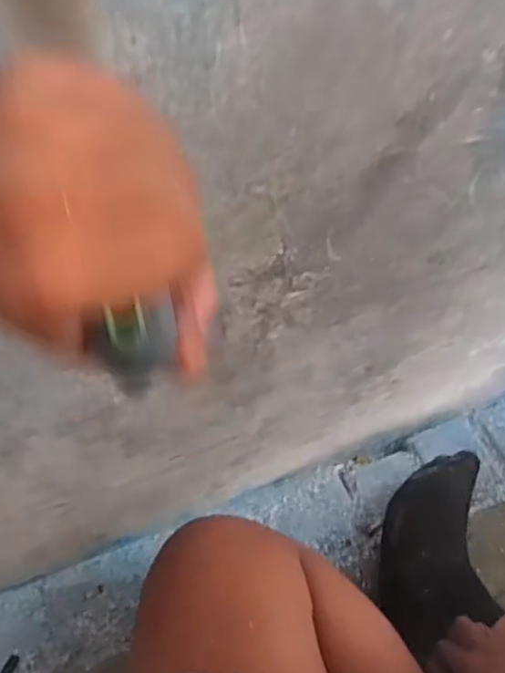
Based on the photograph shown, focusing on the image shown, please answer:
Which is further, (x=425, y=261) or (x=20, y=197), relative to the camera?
(x=425, y=261)

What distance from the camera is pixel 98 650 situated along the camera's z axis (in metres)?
0.736

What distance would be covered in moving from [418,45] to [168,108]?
16.6cm

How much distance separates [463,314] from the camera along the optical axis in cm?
71.2

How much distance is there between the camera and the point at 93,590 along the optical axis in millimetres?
780

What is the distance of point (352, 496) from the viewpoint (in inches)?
33.63

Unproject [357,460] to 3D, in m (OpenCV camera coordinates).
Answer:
(0.153, 0.180, 0.903)

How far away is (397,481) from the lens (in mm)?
873

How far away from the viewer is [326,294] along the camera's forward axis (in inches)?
23.06

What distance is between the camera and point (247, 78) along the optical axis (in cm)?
39.8

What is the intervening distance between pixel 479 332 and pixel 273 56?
0.478m

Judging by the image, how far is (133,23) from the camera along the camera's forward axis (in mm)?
349

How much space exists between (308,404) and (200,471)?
6.00 inches

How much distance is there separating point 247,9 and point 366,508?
65.1 centimetres

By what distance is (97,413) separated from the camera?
0.588 m

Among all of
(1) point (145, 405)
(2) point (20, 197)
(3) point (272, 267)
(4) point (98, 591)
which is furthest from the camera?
(4) point (98, 591)

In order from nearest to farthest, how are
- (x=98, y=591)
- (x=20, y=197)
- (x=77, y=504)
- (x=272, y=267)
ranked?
(x=20, y=197) < (x=272, y=267) < (x=77, y=504) < (x=98, y=591)

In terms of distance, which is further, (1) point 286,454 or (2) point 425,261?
(1) point 286,454

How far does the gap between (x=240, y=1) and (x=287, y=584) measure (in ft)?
1.673

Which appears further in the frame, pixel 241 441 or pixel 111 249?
pixel 241 441

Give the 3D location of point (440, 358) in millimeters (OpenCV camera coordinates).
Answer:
(230, 28, 775)

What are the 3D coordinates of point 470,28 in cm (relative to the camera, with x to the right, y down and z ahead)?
(14.0, -19.5, 43.0)

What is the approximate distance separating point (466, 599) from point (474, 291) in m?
0.357
